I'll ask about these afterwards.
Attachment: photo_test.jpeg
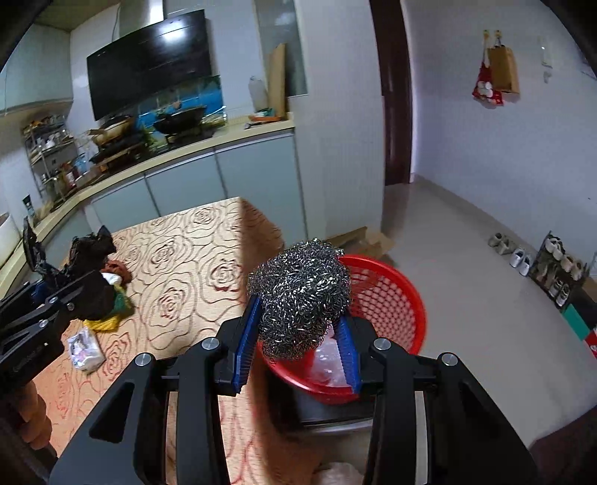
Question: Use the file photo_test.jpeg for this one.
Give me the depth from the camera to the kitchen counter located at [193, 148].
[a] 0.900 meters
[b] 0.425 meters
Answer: [a] 0.900 meters

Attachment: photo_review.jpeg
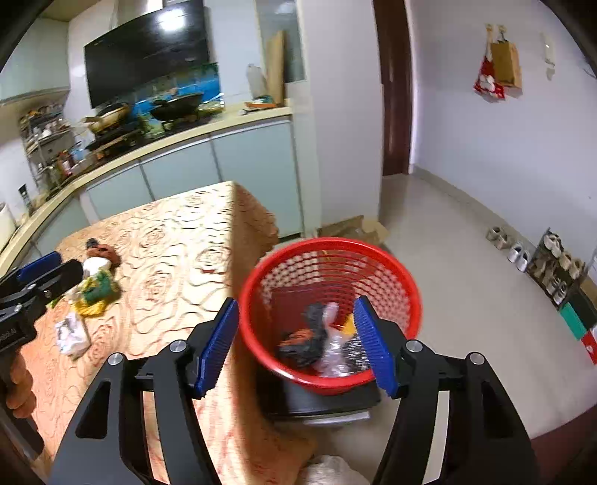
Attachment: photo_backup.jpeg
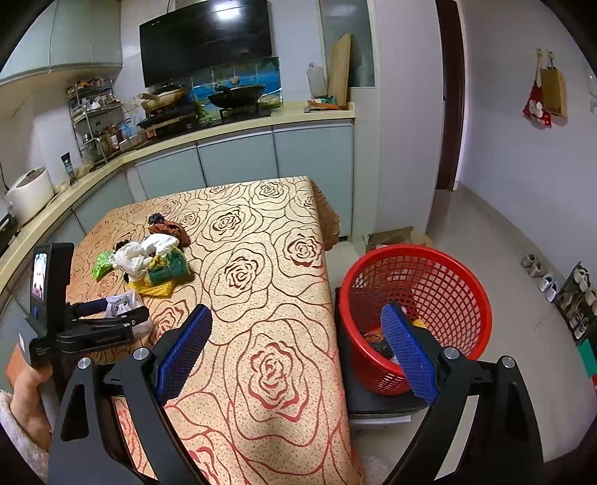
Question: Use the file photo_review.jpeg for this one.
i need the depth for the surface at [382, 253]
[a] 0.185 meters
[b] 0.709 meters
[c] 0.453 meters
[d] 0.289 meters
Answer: [d] 0.289 meters

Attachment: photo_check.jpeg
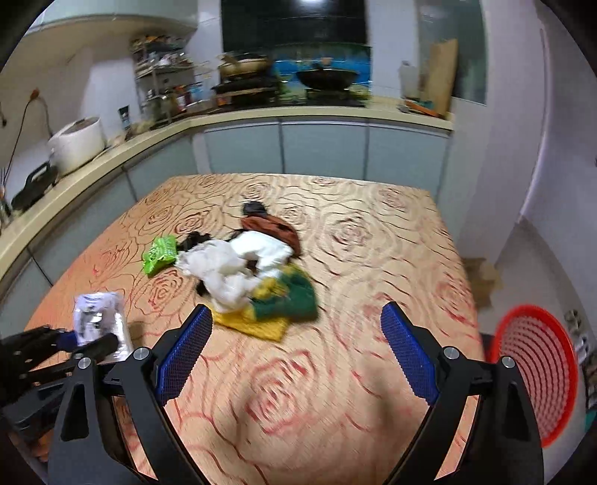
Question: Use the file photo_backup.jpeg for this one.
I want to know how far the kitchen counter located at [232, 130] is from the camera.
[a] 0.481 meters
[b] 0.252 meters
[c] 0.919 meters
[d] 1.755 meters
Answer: [c] 0.919 meters

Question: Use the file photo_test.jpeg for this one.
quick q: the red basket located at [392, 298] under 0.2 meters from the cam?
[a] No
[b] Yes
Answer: [a] No

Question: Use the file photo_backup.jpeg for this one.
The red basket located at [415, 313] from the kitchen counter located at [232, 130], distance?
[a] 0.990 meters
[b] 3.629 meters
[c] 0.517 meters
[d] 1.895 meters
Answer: [a] 0.990 meters

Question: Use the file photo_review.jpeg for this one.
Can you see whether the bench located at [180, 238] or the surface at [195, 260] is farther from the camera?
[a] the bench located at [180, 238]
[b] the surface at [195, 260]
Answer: [a] the bench located at [180, 238]

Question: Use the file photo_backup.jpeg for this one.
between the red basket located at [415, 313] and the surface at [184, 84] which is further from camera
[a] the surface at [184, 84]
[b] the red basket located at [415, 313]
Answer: [a] the surface at [184, 84]

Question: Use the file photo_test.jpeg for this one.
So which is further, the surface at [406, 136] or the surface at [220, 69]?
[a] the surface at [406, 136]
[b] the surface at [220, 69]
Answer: [a] the surface at [406, 136]

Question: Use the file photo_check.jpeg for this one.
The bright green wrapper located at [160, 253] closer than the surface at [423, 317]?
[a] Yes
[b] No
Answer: [b] No

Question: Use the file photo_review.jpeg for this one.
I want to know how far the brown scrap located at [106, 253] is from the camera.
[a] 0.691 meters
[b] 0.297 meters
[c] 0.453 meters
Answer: [b] 0.297 meters

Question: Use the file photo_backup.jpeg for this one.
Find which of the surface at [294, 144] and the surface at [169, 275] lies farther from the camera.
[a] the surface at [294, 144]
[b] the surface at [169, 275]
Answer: [a] the surface at [294, 144]

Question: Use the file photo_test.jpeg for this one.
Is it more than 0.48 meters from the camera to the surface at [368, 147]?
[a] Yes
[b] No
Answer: [a] Yes

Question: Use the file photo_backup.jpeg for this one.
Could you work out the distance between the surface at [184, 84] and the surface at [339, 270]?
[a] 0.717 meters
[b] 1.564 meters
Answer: [b] 1.564 meters

